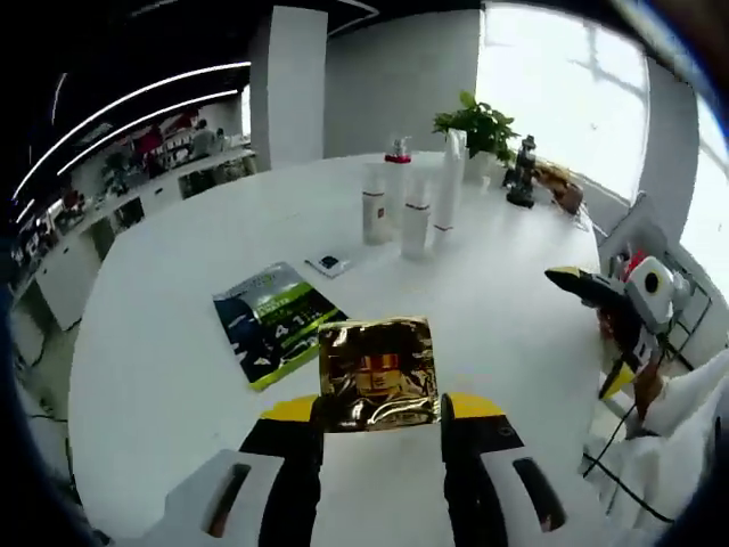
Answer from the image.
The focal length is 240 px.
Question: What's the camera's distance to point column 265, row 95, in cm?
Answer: 171.8 centimetres

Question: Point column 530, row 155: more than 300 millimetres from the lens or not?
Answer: Yes

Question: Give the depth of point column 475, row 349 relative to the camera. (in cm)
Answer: 23.2 centimetres

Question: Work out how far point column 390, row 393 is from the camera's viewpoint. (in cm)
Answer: 11.1 centimetres

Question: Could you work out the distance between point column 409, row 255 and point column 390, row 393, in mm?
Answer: 265 millimetres

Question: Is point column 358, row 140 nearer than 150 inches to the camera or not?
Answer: Yes

